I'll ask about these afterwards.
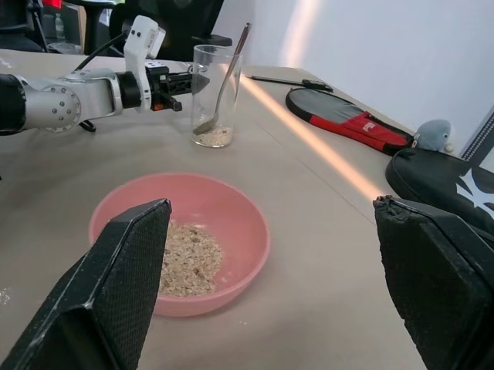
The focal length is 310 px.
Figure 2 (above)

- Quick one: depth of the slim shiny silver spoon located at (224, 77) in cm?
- 40.1 cm
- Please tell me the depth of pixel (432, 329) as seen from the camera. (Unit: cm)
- 6.9 cm
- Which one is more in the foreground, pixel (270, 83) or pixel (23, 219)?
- pixel (23, 219)
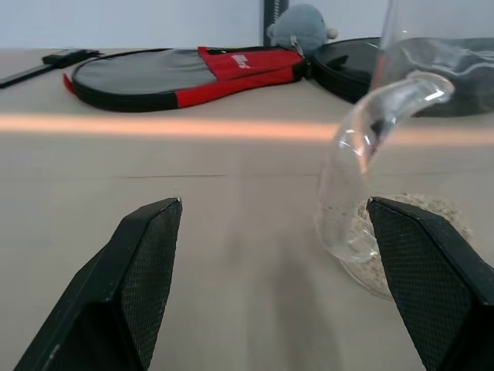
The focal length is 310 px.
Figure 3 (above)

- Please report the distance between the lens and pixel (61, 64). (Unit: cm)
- 42.7 cm
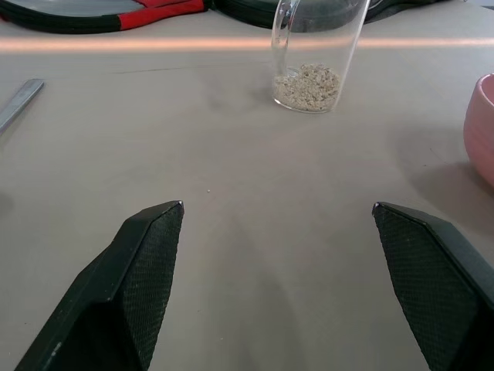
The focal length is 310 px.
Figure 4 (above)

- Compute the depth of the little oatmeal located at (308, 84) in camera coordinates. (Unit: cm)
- 25.0 cm
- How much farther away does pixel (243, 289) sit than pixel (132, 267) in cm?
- 6.7 cm
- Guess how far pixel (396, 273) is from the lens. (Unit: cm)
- 8.6 cm
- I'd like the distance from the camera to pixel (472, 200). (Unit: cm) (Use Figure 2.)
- 42.1 cm
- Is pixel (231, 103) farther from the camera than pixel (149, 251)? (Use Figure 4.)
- yep
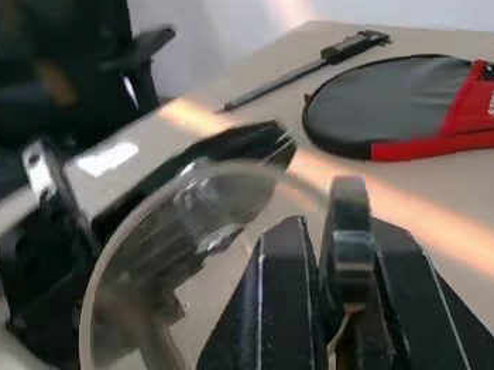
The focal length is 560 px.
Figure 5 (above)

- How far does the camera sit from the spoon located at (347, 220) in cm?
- 7.0 cm
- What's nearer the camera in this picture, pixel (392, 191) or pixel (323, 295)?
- pixel (323, 295)
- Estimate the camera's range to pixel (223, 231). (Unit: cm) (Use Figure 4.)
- 15.3 cm
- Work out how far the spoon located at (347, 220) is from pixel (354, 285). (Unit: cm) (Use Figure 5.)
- 0.8 cm
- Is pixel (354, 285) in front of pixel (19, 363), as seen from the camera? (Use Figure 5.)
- yep
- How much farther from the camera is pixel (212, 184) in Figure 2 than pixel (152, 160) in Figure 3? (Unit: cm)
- 7.3 cm
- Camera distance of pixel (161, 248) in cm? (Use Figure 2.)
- 9.3 cm
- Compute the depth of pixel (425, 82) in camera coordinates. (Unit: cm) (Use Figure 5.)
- 54.2 cm
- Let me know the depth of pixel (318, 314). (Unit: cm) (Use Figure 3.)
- 12.5 cm
